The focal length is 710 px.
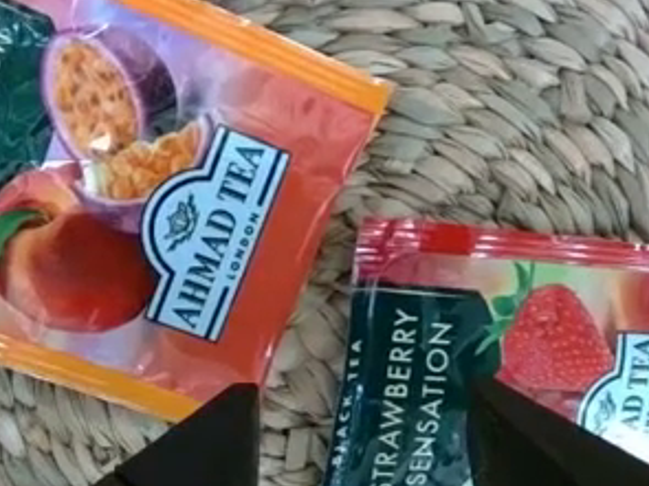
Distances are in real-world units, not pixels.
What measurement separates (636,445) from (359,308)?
0.208ft

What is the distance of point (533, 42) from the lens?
12.8 centimetres

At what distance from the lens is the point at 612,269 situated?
131mm

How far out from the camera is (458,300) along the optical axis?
0.125 meters

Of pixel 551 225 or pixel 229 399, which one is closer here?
pixel 229 399

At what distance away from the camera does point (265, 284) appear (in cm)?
11.6

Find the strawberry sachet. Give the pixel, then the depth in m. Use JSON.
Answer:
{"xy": [423, 396], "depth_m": 0.126}

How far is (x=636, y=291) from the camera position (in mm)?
133

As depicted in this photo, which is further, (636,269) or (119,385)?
(636,269)

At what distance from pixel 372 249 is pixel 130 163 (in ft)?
0.137

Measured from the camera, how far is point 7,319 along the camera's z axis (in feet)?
0.355

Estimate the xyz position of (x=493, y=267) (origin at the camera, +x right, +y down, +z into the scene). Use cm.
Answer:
(2.9, 0.4, 12.6)

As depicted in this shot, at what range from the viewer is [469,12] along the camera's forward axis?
0.125m

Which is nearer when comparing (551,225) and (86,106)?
(86,106)

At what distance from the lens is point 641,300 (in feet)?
0.438

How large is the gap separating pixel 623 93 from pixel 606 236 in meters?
0.026

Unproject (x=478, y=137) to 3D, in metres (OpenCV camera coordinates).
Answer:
(0.027, -0.018, 0.128)
